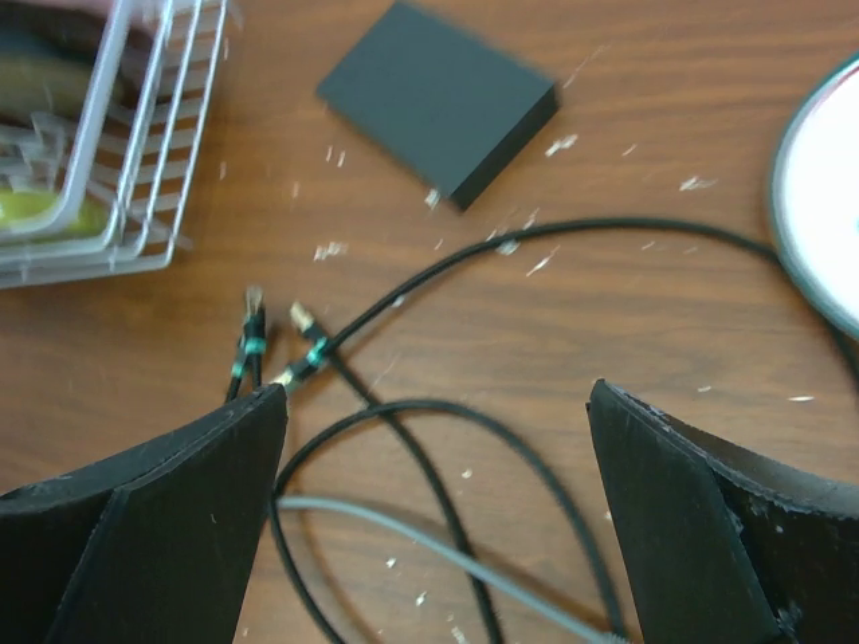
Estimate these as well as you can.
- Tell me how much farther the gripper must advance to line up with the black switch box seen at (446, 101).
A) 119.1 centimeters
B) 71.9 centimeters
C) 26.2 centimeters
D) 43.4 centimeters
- C
